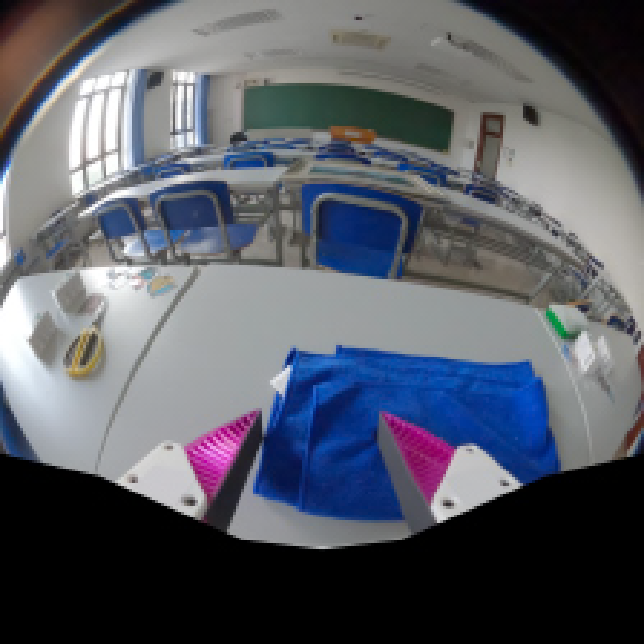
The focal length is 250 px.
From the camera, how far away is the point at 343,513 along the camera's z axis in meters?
0.13

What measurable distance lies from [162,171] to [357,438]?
220.4 cm

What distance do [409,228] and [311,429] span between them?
0.71m

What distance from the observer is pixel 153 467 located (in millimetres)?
70

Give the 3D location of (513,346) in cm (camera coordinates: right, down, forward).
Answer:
(27.3, 3.6, 28.1)

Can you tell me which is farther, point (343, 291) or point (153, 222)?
point (153, 222)

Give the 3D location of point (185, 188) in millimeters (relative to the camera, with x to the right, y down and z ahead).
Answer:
(-513, -498, 741)

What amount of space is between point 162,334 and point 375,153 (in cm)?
275.2

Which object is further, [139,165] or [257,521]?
[139,165]

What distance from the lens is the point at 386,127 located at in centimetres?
502.2

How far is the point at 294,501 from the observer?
14.0 cm

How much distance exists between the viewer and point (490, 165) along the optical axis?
416.7cm

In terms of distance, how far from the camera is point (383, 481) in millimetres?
149

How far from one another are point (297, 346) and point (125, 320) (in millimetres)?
247

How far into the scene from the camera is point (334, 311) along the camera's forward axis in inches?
11.96

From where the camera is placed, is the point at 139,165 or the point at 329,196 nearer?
the point at 329,196

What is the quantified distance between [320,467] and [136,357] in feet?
0.76

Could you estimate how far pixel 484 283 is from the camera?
6.361 ft

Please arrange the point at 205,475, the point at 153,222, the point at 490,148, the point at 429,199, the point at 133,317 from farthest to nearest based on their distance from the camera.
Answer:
1. the point at 490,148
2. the point at 153,222
3. the point at 429,199
4. the point at 133,317
5. the point at 205,475

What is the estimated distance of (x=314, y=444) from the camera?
16.9cm

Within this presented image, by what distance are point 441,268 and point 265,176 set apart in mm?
1697

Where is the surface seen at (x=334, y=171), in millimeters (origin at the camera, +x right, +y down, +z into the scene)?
(55, -657, 963)

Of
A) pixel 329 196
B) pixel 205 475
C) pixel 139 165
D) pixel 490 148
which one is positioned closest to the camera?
pixel 205 475
